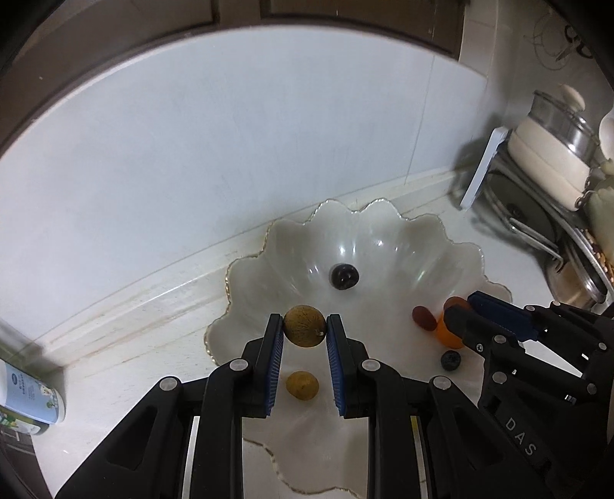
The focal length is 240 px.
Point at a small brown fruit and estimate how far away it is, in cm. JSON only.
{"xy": [302, 385], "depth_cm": 17.7}
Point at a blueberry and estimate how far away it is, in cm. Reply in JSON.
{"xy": [450, 360], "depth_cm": 19.1}
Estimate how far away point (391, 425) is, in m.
0.05
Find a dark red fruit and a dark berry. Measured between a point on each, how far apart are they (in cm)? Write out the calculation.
Dark red fruit: at (424, 318), depth ≈ 22.1 cm
Dark berry: at (345, 275), depth ≈ 24.3 cm
Offset across the image ≈ 9.4 cm
Depth offset = 24.3 - 22.1 = 2.2 cm
Straight-line distance = √(offset across the image² + depth offset²) = √(9.4² + 2.2²) = 9.7 cm
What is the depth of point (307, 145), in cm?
19.8
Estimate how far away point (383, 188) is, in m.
0.30
